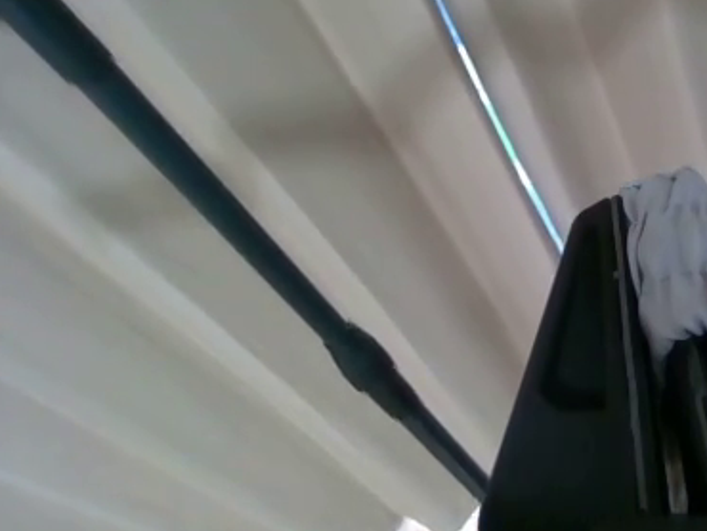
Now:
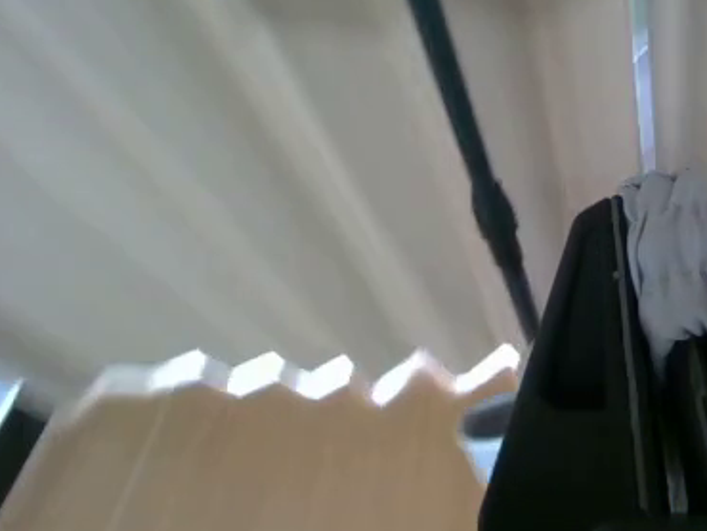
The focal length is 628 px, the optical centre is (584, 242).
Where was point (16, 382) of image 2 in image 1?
out of view
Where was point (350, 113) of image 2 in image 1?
[237, 295]
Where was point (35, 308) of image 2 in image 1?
out of view
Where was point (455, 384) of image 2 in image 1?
out of view
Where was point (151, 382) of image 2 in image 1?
out of view
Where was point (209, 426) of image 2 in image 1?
out of view
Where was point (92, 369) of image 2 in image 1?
out of view
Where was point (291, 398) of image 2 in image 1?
out of view
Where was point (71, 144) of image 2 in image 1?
out of view
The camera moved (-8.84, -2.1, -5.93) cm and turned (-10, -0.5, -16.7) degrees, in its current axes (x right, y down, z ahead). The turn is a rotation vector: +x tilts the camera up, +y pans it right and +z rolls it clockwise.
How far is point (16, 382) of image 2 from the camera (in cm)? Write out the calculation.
Same point in image 1: out of view, so can't triangulate
Depth ≈ 131.0 cm
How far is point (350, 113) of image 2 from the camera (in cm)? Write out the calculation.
Same point in image 1: (237, 295)
Lens distortion: small
Without the rotation = (237, 295) rotated by (10, 0.5, 16.7) degrees = (254, 84)
Shift in x = 254 - 350 = -96 px
Pixels from centre = 254 - 584 = -330 px
Depth = (focal length · move right - pixels from centre · move ahead) / shift = (628 · (-8.84) - (-330) · (-5.93)) / (-96) = (-5551.52 - 1956.9) / (-96) = -7508.42 / (-96) = 78.2 cm
